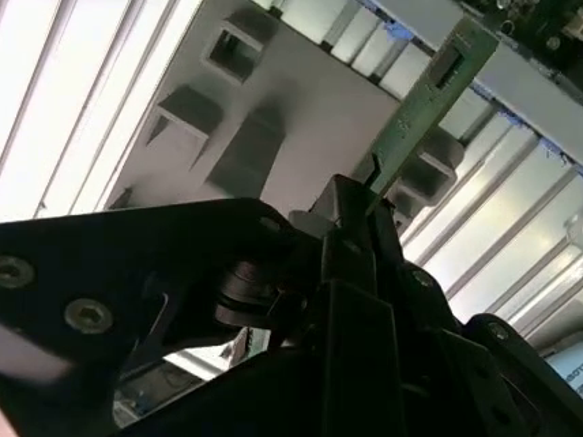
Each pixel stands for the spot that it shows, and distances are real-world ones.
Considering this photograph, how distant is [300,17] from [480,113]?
14.0cm

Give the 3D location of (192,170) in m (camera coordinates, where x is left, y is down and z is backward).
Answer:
(0.073, -0.035, -0.411)

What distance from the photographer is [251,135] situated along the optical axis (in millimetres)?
360

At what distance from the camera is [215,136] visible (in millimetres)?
396

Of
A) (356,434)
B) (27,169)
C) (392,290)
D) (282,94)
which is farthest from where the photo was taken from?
(27,169)

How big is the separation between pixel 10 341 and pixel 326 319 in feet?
0.154

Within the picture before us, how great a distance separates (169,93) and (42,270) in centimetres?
33.0

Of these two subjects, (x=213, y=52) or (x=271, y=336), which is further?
(x=213, y=52)

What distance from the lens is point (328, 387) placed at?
7.5 cm

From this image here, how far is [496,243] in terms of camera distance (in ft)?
1.370

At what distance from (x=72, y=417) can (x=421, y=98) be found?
0.428ft

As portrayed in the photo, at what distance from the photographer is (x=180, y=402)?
7.2 centimetres

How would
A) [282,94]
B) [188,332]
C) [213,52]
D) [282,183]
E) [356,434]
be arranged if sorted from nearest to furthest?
[356,434] < [188,332] < [213,52] < [282,94] < [282,183]

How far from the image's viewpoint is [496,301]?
44.3 cm

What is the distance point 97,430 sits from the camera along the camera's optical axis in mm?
71

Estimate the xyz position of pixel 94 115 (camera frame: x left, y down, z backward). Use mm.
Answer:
(145, -76, -409)

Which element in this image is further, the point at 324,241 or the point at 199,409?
the point at 324,241

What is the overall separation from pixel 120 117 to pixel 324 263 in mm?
332

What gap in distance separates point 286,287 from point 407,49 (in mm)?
285

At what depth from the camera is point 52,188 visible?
0.443m

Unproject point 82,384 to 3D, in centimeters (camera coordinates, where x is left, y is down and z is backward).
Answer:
(2.7, 2.2, -7.1)

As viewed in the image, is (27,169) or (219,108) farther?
(27,169)

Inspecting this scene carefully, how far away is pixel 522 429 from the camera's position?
8.1 cm
